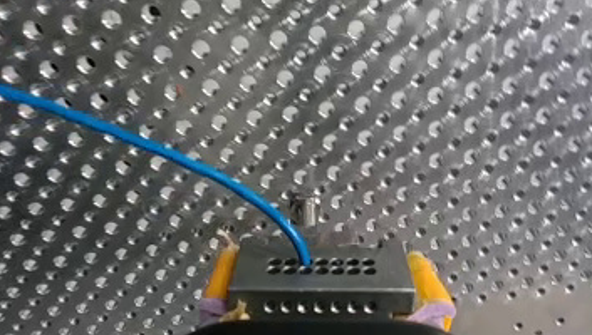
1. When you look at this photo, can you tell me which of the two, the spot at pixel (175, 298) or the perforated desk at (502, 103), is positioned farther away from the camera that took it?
The spot at pixel (175, 298).
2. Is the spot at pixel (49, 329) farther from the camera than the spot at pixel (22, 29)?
Yes.
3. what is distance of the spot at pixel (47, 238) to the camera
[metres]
0.32 m.
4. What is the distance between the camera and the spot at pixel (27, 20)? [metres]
0.25 m.
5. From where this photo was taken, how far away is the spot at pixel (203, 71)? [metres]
0.26 m.
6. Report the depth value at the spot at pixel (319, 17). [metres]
0.25 m.
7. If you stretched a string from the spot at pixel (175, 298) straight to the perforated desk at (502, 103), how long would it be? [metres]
0.24 m.
